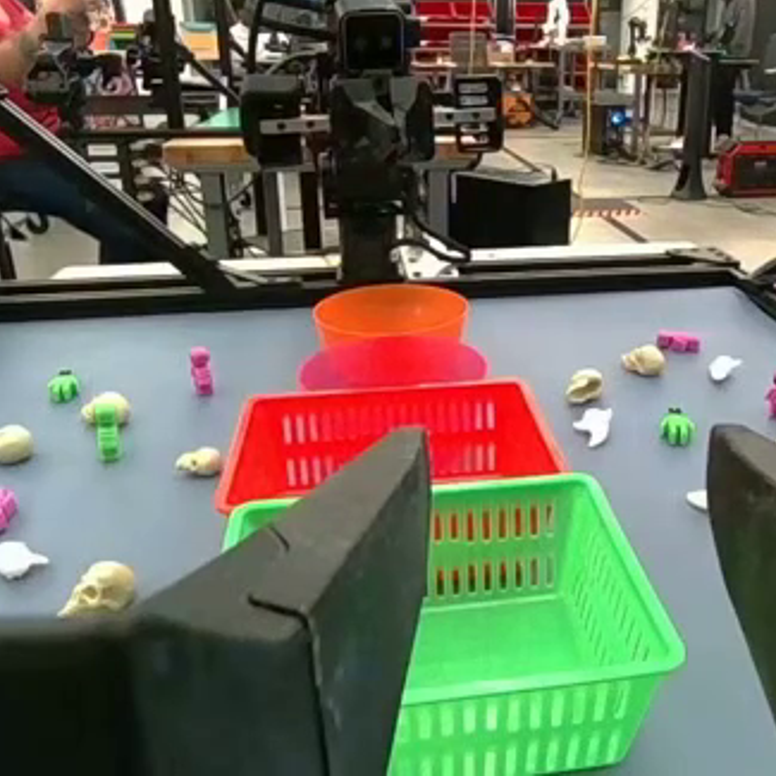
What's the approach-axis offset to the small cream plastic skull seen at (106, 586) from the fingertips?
18.1 centimetres
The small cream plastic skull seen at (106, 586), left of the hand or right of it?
Left
